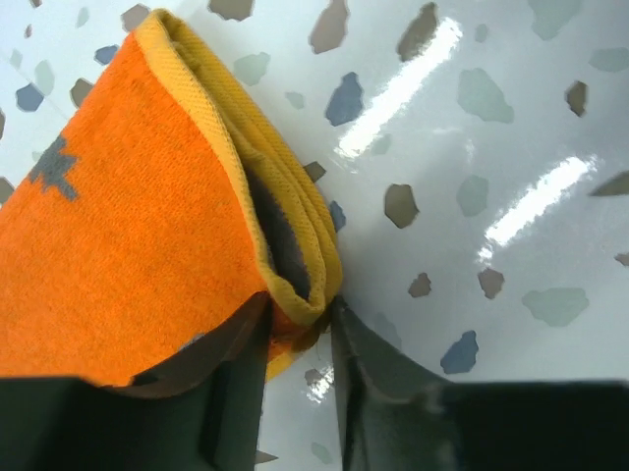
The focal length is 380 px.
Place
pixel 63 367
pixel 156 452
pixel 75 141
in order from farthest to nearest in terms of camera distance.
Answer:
1. pixel 63 367
2. pixel 75 141
3. pixel 156 452

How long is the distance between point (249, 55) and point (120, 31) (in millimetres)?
58

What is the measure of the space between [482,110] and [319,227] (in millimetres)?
67

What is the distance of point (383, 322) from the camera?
149 millimetres

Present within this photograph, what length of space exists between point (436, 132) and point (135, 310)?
14.1 centimetres

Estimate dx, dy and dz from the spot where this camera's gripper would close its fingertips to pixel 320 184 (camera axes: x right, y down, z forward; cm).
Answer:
(0.8, -4.5, -0.3)

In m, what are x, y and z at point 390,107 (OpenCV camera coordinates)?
(0.024, -0.046, 0.134)

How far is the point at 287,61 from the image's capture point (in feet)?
0.458

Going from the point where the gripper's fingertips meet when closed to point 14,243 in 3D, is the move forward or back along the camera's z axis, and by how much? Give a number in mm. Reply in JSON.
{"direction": "forward", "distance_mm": 23}

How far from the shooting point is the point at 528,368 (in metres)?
0.138

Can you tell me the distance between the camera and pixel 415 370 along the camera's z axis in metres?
0.078

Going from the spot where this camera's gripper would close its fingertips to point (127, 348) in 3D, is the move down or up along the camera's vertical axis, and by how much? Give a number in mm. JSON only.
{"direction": "down", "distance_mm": 26}

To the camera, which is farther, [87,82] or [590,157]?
[87,82]

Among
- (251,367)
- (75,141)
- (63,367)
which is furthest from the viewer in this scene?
(63,367)

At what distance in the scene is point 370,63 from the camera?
0.133 meters

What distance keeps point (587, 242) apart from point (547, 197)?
0.020m

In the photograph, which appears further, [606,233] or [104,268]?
[104,268]

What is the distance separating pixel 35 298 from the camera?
177mm

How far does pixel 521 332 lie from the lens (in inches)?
5.37

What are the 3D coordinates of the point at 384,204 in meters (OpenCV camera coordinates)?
(0.023, -0.012, 0.140)

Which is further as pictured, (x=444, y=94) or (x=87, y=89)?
(x=87, y=89)

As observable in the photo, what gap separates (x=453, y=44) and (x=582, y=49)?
38 mm

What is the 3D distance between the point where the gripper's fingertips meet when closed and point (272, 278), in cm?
2.9

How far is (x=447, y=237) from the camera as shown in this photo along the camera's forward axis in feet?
0.449

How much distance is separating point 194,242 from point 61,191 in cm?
6.1

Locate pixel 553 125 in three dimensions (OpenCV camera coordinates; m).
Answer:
(0.075, -0.037, 0.122)

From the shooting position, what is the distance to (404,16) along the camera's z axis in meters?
0.127
